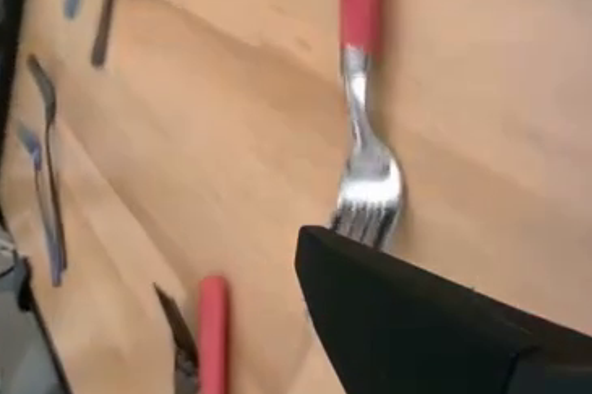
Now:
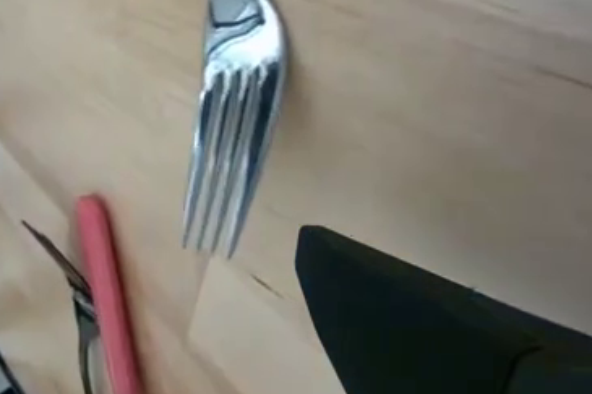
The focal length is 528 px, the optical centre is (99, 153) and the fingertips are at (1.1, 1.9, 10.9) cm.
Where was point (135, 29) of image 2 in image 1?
[284, 158]
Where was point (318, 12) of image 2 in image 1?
[435, 181]
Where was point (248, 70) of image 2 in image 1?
[372, 205]
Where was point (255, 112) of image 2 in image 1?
[374, 235]
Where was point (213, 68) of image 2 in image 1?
[345, 196]
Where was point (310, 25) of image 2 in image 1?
[427, 188]
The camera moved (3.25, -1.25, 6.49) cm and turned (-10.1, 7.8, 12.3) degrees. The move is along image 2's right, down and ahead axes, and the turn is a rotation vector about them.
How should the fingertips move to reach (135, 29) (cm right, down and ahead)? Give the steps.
Same point in image 1: (284, 158)
Lens distortion: small
Corrected for the turn = (284, 158) rotated by (10.1, -7.8, -12.3) degrees = (197, 35)
Parallax in x = 197 - 135 = 62 px
Pixels from centre = 197 - 99 = 98 px
Depth = (focal length · move right - pixels from centre · move ahead) / parallax = (528 · 3.25 - 98 · 6.49) / 62 = (1716 - 636.02) / 62 = 1079.98 / 62 = 17.4 cm
Right of the camera = (x - centre x) · depth / focal length = (135 - 99) · 17.4 / 528 = 1.2 cm
Down from the camera = (y - centre y) · depth / focal length = (29 - 153) · 17.4 / 528 = -4.1 cm
Offset = (right, down, depth) - fingertips = (1.2, -4.1, 17.4) - (1.1, 1.9, 10.9) = (0.1, -6.0, 6.5) cm
If I closed now, would that point be between the fingertips? no
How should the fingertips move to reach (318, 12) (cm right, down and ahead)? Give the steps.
Same point in image 1: (435, 181)
Lens distortion: small, but the parallax is too slight for a reliable depth
Estimated depth ≈ 11.3 cm
Right of the camera = (x - centre x) · depth / focal length = (318 - 99) · 11.3 / 528 = 4.7 cm
Down from the camera = (y - centre y) · depth / focal length = (12 - 153) · 11.3 / 528 = -3.0 cm
Offset = (right, down, depth) - fingertips = (4.7, -3.0, 11.3) - (1.1, 1.9, 10.9) = (3.6, -4.9, 0.4) cm
If I closed now, would that point be between the fingertips? no
